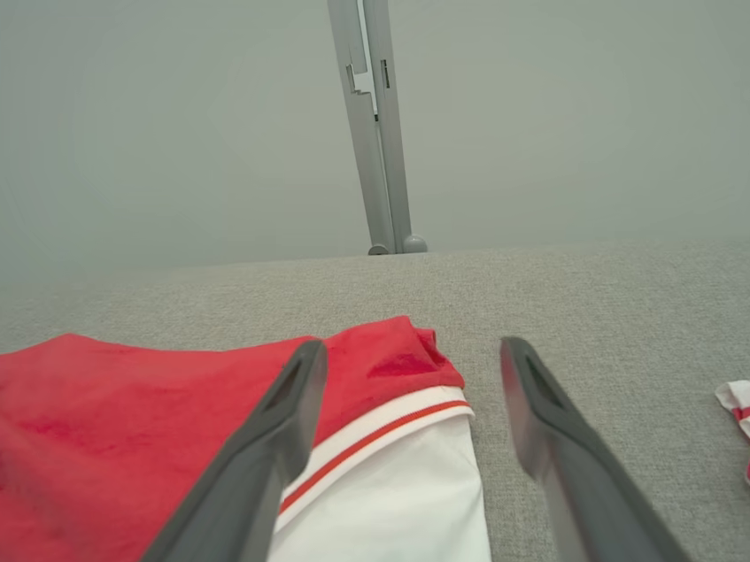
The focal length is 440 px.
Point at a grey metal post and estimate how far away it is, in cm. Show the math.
Pixel: (375, 125)
Edges: (349, 130), (399, 122)
Size in the image = sqrt((399 - 349)**2 + (130 - 122)**2) = 51 px
Physical size ~ 7.3 cm
Depth = focal length * physical size / size in the image = 440 * 7.3 / 51 = 63.0 cm
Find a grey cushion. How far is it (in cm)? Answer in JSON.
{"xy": [628, 292], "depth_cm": 31.5}
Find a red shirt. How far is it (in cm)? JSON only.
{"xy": [9, 425], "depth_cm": 19.2}
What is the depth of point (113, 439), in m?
0.195
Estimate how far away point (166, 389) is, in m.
0.211
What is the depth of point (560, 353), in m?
0.265
